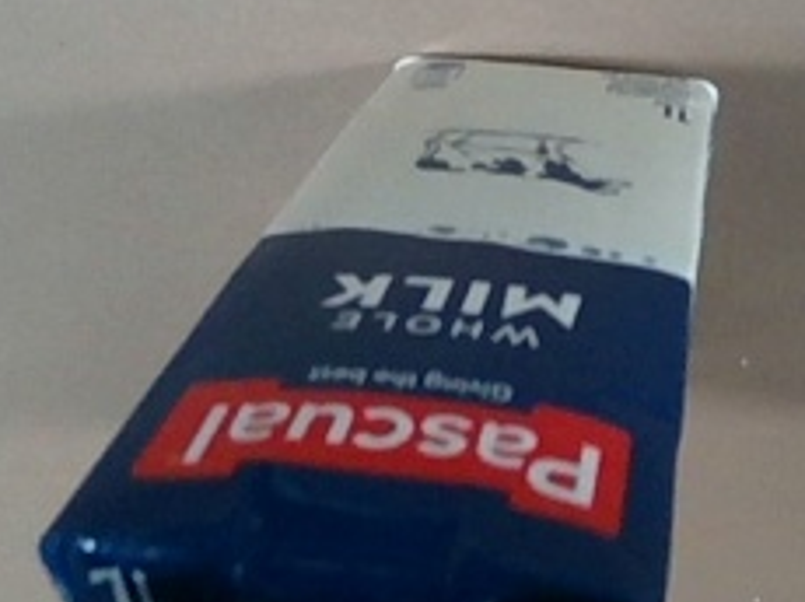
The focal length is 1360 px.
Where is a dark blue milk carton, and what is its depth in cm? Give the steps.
Location: (365, 558)
Edge pixels: (52, 526), (661, 589)
Size in the image = sqrt((661 - 52)**2 + (589 - 526)**2) = 612 px
Real size ~ 6.6 cm
Depth = focal length * real size / size in the image = 1360 * 6.6 / 612 = 14.7 cm
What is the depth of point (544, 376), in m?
0.17
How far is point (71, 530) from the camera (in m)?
0.15
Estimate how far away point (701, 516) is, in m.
0.35
